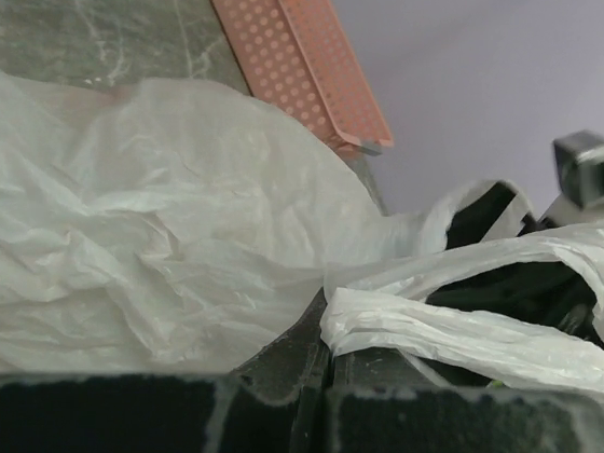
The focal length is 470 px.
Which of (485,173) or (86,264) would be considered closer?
(86,264)

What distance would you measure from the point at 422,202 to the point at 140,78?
0.539 m

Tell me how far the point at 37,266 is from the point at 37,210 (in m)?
0.023

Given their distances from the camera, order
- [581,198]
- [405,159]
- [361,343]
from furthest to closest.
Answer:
[405,159], [581,198], [361,343]

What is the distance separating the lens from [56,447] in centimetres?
3.3

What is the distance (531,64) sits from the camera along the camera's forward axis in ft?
2.383

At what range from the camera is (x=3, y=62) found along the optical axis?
12.42 inches

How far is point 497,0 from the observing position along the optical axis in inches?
29.50

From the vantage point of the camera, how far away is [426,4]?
31.74 inches

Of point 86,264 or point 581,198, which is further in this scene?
point 581,198

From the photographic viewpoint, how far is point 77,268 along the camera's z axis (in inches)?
7.78

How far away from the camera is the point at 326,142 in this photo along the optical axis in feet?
1.723

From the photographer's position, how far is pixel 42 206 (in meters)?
0.200

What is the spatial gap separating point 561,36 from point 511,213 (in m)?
0.550

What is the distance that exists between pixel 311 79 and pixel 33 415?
1.697 feet

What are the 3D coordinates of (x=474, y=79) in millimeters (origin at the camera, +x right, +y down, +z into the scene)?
(294, -252, 771)

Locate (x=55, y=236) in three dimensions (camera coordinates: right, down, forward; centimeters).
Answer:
(-9.7, 0.4, 19.8)

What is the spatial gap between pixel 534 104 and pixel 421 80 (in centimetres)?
19.9

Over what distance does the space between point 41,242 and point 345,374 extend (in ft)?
0.527

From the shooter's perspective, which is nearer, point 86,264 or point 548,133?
point 86,264

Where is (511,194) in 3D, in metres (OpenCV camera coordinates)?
(0.153, -0.023, 0.325)

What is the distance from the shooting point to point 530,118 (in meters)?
0.729

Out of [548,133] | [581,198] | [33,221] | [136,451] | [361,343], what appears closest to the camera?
[136,451]
